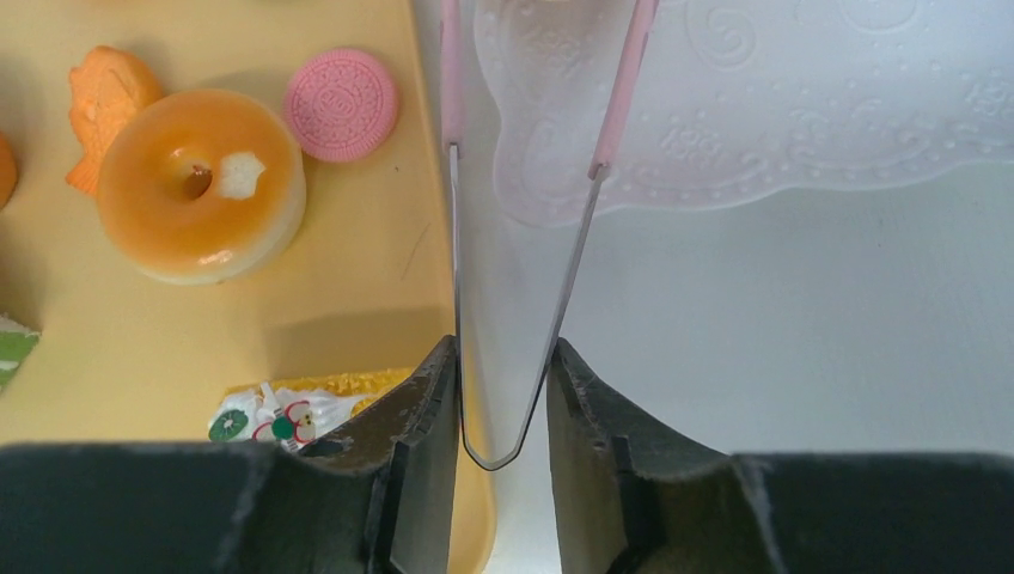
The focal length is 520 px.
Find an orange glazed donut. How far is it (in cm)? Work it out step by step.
Pixel: (202, 182)
Edges: (97, 201), (301, 172)
Size in pixels = √((301 - 97)² + (201 - 172)²) = 206 px
True size ≈ 6.7 cm
Distance from the camera = focal length × true size / size in pixels = 520 × 6.7 / 206 = 16.9 cm
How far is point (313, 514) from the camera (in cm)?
4.1
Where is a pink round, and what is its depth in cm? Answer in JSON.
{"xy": [343, 95], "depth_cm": 19.3}
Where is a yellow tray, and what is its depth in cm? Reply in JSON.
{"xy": [150, 346], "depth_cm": 19.6}
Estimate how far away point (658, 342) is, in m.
0.18
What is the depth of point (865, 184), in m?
0.17
